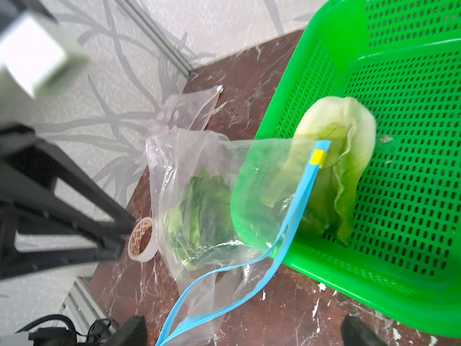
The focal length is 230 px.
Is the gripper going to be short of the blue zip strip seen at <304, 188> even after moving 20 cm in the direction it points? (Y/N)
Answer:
N
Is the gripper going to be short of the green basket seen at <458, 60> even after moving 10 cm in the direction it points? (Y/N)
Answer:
Y
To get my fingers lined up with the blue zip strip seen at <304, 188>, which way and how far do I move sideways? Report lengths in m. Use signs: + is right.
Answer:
+0.056
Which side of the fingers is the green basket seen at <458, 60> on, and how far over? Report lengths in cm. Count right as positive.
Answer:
+27.6
